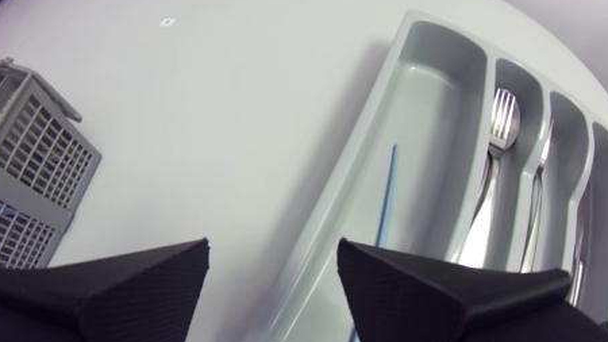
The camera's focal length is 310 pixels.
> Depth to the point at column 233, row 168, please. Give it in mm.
Around 236 millimetres.
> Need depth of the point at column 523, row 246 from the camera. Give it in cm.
Around 18.6 centimetres.
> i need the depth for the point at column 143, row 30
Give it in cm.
Around 31.8 centimetres.
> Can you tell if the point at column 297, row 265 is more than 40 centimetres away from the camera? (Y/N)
N.
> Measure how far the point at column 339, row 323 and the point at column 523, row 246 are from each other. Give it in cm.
Around 15.1 centimetres.
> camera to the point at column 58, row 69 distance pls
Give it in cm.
Around 29.6 centimetres.
